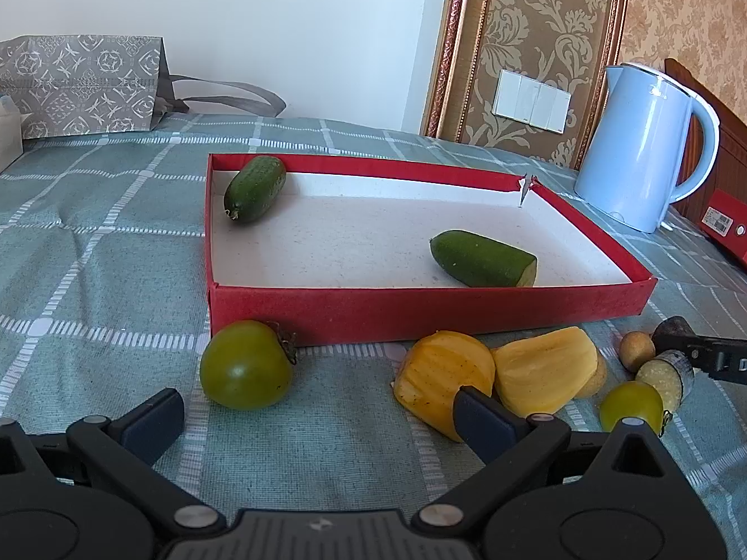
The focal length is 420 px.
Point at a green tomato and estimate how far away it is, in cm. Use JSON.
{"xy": [245, 364], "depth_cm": 14.6}
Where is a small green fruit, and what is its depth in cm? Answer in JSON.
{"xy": [631, 406], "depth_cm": 15.1}
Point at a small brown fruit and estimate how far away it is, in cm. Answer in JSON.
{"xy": [637, 350], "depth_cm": 20.2}
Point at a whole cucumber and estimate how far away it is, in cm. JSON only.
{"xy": [254, 188], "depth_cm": 27.3}
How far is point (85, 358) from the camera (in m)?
0.17
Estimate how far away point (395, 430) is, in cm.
16.2
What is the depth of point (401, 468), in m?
0.15
